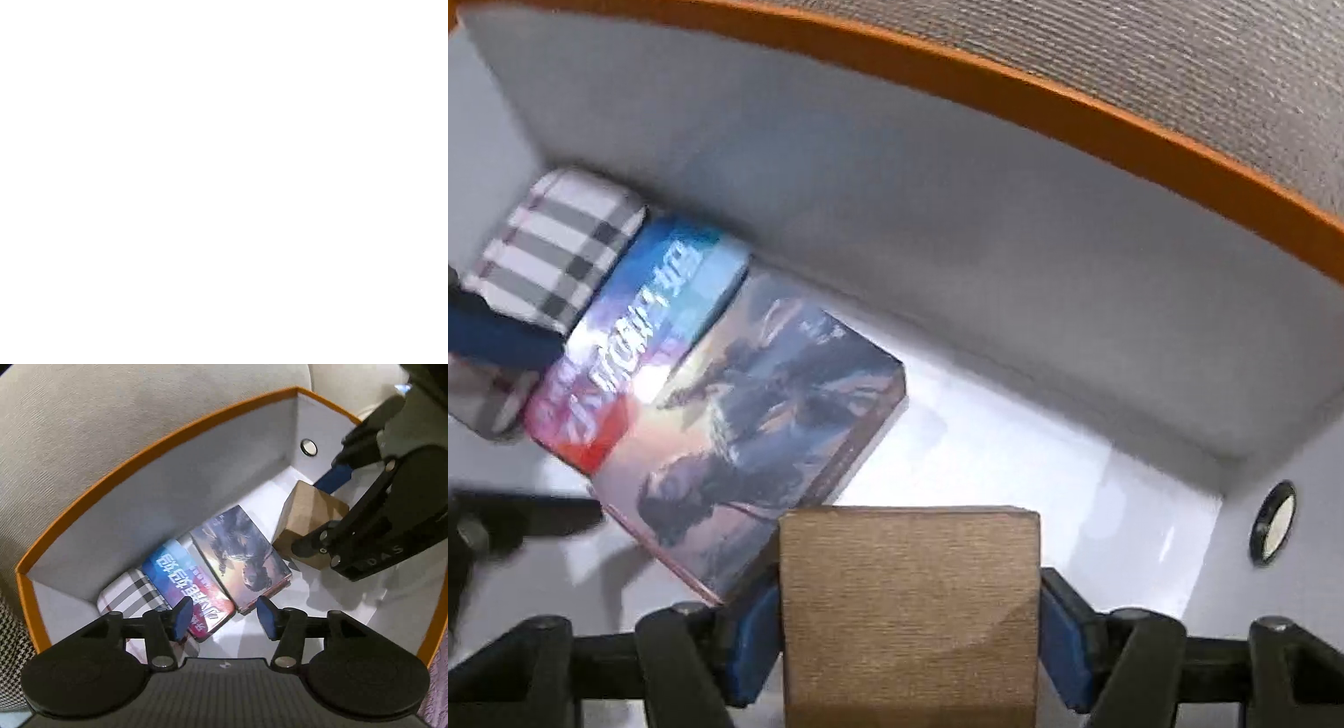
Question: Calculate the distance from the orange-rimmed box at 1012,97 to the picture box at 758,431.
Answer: About 12.8 cm.

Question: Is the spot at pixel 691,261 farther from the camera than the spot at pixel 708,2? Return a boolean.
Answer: True

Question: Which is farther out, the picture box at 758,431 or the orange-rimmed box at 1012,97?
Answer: The picture box.

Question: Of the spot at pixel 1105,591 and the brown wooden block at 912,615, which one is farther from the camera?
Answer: The spot at pixel 1105,591.

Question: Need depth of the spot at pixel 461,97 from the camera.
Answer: About 19.2 cm.

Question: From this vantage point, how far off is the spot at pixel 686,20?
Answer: About 15.6 cm.

